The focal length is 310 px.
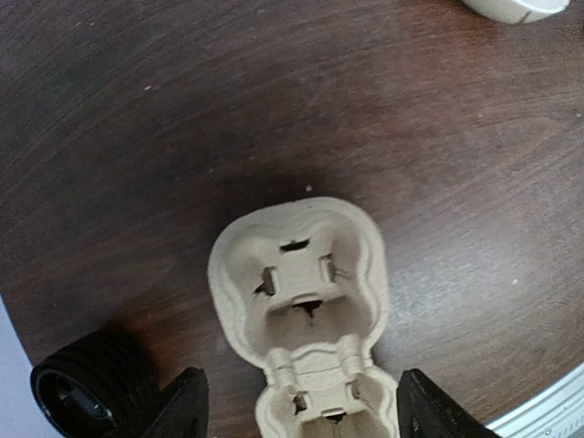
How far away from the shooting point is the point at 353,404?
0.23 meters

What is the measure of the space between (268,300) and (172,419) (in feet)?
0.49

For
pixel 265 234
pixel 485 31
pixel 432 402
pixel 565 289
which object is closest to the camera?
pixel 432 402

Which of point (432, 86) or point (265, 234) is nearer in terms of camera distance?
point (265, 234)

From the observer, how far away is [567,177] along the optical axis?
209 millimetres

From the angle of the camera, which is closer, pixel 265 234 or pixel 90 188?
pixel 265 234

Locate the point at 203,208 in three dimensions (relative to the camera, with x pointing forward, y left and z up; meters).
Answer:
(0.217, 0.071, 0.014)

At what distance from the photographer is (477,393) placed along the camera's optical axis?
231 millimetres

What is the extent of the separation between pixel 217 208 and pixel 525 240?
254 mm

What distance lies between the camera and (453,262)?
21.8 centimetres

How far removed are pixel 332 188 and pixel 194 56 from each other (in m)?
0.15

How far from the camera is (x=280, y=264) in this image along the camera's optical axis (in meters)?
0.22

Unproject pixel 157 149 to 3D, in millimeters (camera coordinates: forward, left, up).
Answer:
(213, 109, 60)

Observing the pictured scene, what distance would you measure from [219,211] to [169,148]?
0.06m

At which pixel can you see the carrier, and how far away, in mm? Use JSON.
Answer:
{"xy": [301, 274], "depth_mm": 218}

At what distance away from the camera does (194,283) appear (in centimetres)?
22.3

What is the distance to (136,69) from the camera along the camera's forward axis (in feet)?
0.68

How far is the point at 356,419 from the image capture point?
22.3 cm
